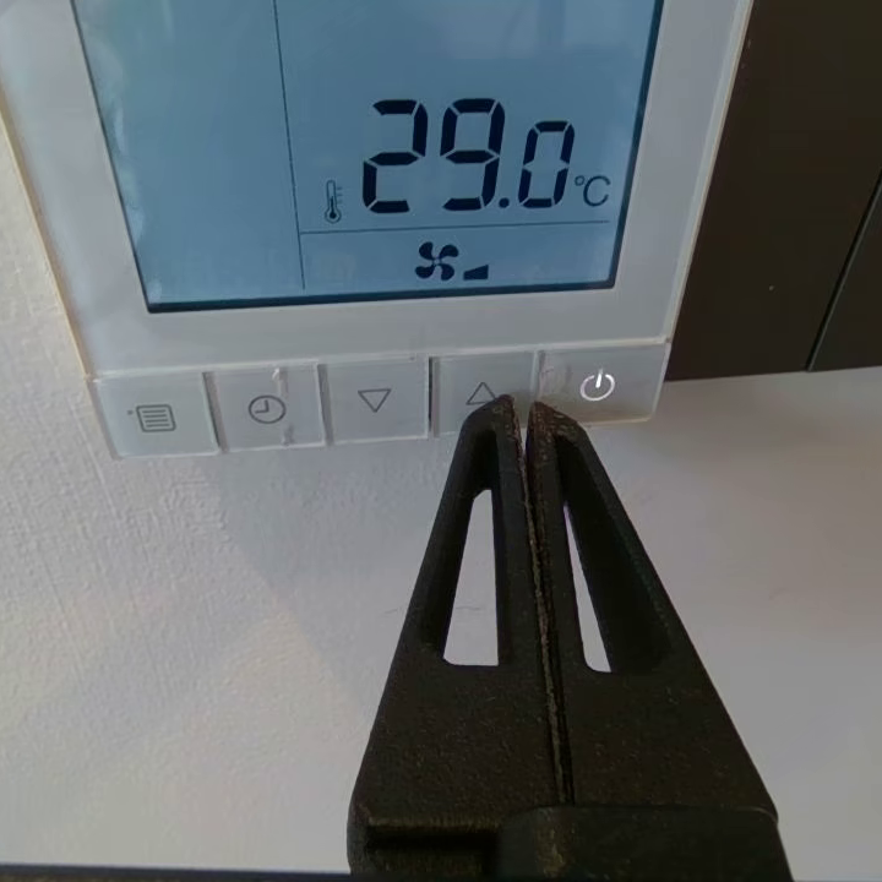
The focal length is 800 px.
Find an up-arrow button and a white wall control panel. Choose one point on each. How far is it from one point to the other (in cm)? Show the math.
Up-arrow button: pixel (478, 395), depth ≈ 12.5 cm
White wall control panel: pixel (396, 331), depth ≈ 11.6 cm
Offset across the image ≈ 1.5 cm
Depth offset = 12.5 - 11.6 = 0.9 cm
Distance = √(offset across the image² + depth offset²) = √(1.5² + 0.9²) = 1.7 cm
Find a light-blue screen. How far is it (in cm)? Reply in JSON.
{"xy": [384, 148], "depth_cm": 9.9}
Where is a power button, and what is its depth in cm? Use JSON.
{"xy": [599, 385], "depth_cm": 12.7}
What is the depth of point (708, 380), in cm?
15.5
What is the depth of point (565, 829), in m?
0.064
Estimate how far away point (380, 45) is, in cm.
9.2
